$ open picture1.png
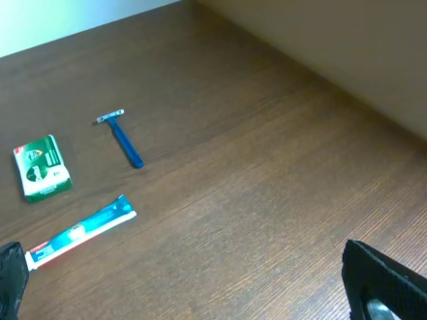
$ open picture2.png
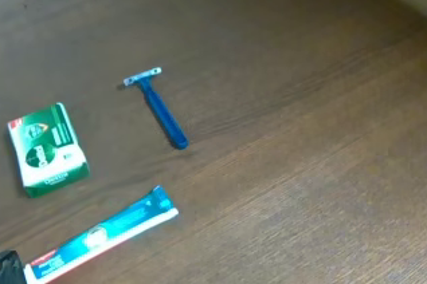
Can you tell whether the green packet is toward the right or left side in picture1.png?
Left
